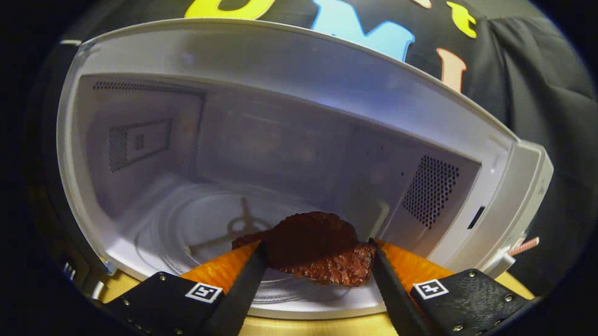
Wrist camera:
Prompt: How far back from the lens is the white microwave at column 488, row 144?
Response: About 7 centimetres from the camera.

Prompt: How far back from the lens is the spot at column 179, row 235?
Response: About 18 centimetres from the camera.

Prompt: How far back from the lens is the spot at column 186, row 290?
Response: About 6 centimetres from the camera.

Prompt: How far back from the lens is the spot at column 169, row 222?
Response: About 19 centimetres from the camera.

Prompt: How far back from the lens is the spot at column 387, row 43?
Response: About 42 centimetres from the camera.

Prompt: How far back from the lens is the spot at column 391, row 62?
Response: About 6 centimetres from the camera.

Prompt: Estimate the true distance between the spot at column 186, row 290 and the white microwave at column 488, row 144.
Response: ~17 centimetres

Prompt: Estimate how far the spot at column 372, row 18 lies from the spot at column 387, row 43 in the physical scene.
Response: About 11 centimetres, straight-line.

